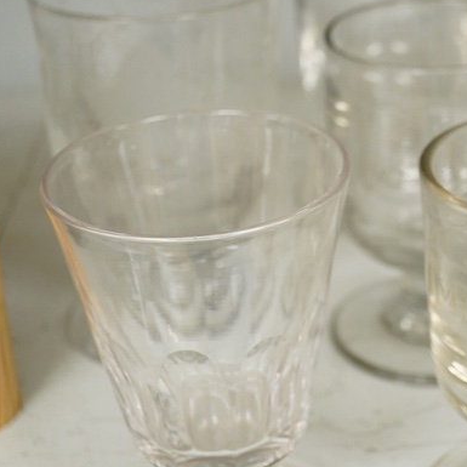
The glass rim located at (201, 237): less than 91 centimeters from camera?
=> Yes
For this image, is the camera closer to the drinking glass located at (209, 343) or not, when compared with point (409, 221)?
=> Yes
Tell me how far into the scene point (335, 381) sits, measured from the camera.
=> 66.9 centimeters
